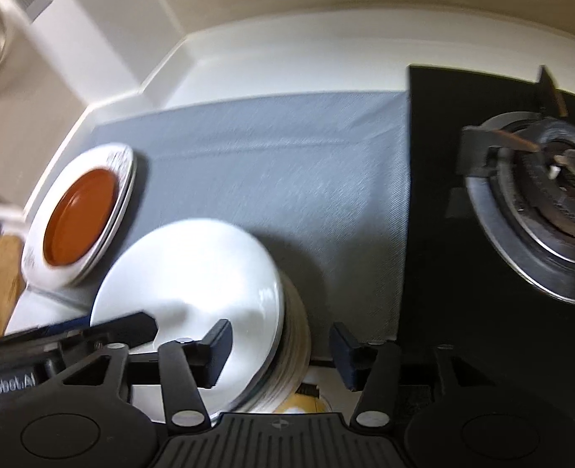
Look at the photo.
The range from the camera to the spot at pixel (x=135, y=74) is 0.385 meters.
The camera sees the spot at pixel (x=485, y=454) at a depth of 0.037 meters.
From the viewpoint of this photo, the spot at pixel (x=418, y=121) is 0.282 meters away.
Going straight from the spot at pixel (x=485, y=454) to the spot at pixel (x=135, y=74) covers 0.518 meters.
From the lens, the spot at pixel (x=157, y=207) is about 0.329 meters away.
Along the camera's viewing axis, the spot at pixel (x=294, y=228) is 0.263 meters out.
